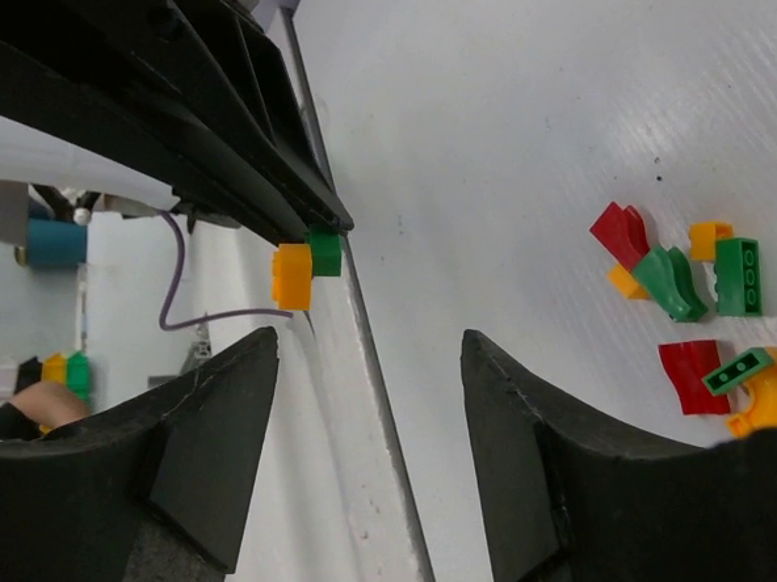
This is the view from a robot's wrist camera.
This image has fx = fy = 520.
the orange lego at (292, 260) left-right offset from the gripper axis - left: 22 millimeters
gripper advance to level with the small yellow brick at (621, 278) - 78 millimeters
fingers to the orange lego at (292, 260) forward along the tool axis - 18 millimeters
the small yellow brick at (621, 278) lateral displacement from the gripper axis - right: 119 millimeters
